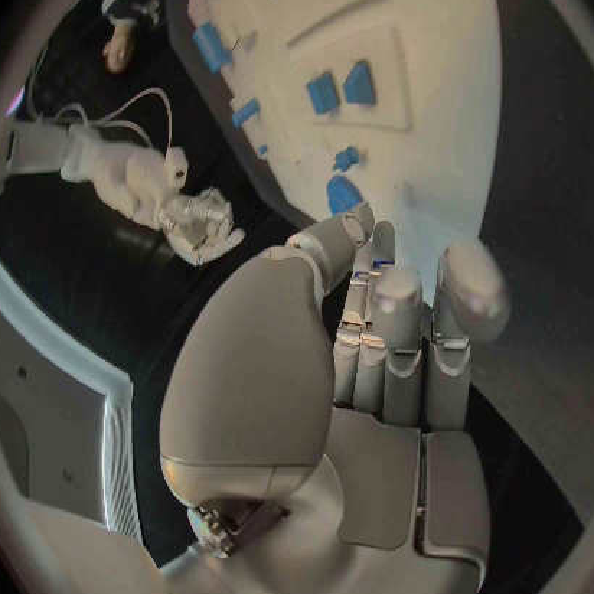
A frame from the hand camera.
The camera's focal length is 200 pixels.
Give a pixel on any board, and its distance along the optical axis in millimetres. [443, 120], 72 mm
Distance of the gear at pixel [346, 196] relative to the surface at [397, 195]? 61 mm.
